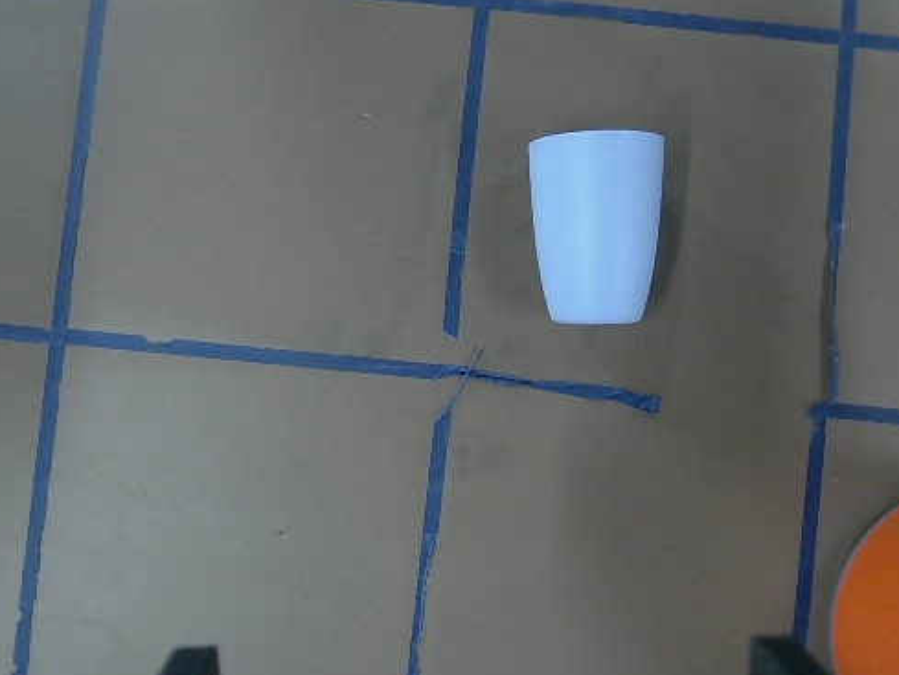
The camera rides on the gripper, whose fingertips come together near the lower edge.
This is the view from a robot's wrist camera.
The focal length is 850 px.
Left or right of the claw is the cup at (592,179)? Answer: right
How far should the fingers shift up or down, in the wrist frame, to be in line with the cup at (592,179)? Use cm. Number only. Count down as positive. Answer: -12.0
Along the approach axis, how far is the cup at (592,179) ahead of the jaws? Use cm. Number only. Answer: 32.6
